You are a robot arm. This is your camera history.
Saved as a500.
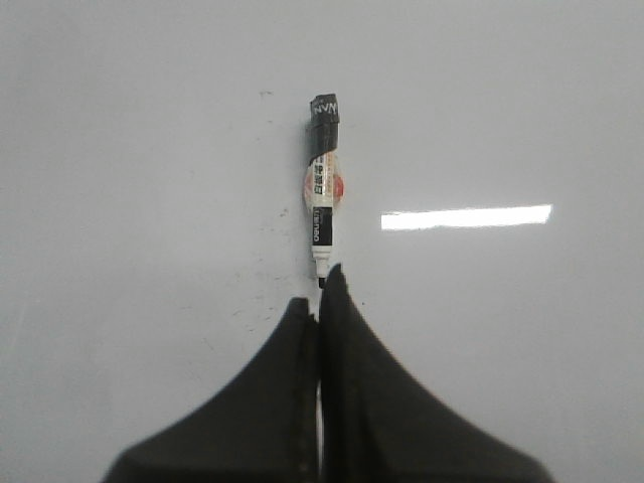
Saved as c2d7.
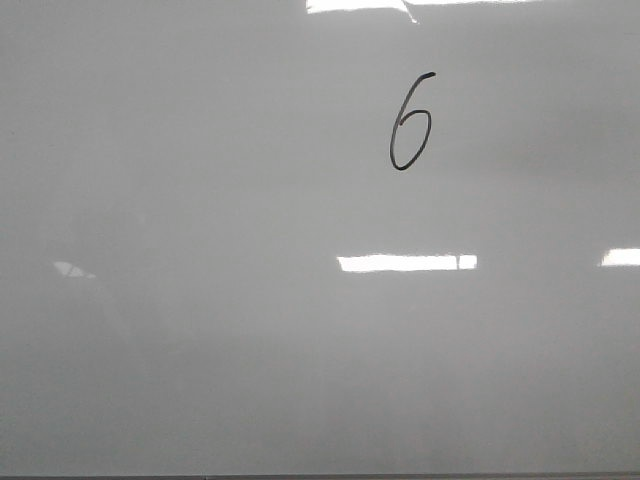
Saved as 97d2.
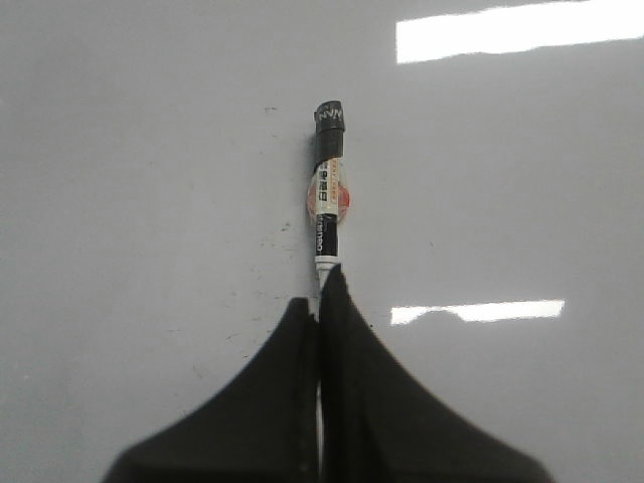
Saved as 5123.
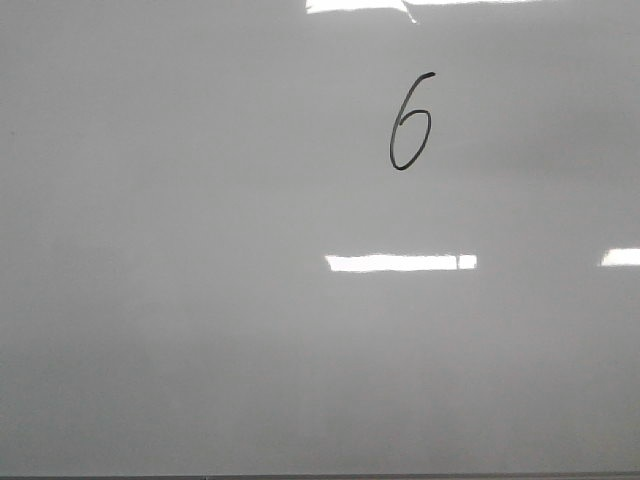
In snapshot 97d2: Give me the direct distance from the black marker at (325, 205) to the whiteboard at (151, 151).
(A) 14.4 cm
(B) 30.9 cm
A

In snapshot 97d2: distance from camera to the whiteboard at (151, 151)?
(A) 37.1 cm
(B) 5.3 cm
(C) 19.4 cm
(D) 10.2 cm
A

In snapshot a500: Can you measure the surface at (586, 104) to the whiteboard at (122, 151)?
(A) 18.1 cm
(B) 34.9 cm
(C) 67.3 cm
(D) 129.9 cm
B

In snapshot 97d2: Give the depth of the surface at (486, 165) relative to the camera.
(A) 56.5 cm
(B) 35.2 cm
B

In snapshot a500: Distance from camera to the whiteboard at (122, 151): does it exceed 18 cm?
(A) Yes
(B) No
A

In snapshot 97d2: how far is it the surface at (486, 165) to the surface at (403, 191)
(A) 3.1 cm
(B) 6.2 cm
B

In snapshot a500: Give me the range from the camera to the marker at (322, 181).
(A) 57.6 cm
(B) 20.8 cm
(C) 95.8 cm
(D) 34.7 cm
D

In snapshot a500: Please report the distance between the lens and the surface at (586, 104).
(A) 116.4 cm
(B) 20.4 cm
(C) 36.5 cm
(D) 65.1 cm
C

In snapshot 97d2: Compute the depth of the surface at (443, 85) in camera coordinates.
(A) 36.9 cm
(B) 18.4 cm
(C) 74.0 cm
A

